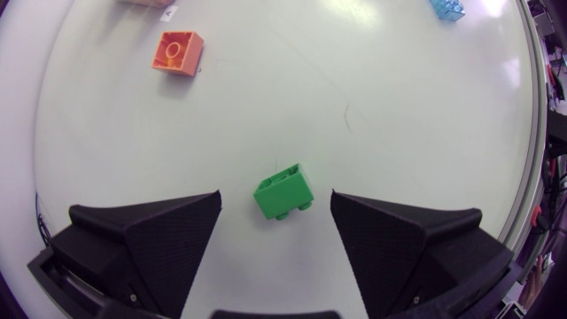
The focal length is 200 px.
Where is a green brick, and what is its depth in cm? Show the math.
Position in the image: (283, 192)
Endpoints: (258, 205), (307, 183)
Size in pixels = sqrt((307 - 258)^2 + (205 - 183)^2) = 54 px
Real size: about 3.2 cm
Depth = focal length * real size / size in pixels = 200 * 3.2 / 54 = 11.9 cm
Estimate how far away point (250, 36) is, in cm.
14.0
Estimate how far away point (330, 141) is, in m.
0.141
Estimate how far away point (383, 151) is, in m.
0.137
